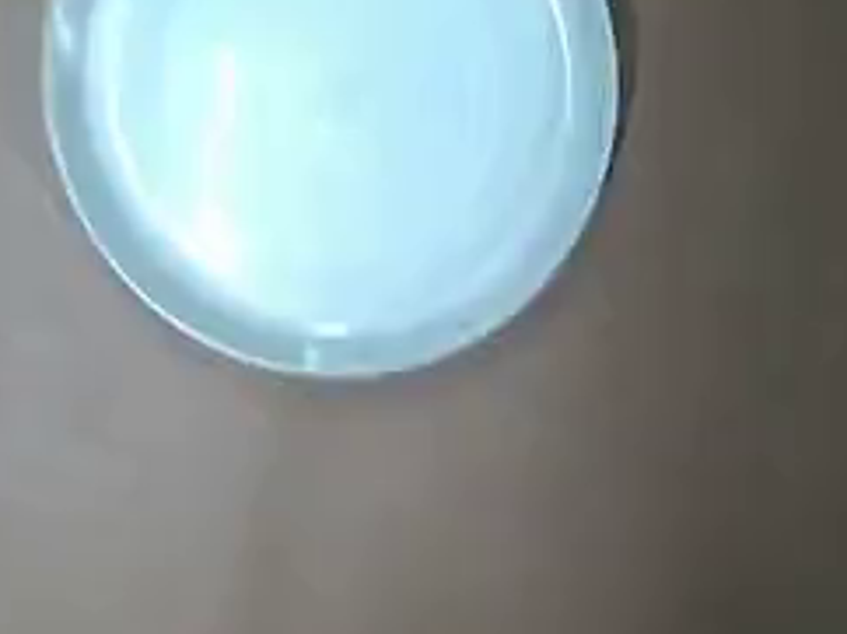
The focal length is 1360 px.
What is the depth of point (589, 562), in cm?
51.8
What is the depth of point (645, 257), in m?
0.474
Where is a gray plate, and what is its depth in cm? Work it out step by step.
Pixel: (334, 71)
Edges: (43, 78), (621, 78)
Size in the image = 621 − 43 = 578 px
Real size ≈ 18.9 cm
Depth = focal length × real size / size in the image = 1360 × 18.9 / 578 = 44.5 cm
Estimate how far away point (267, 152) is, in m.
0.459
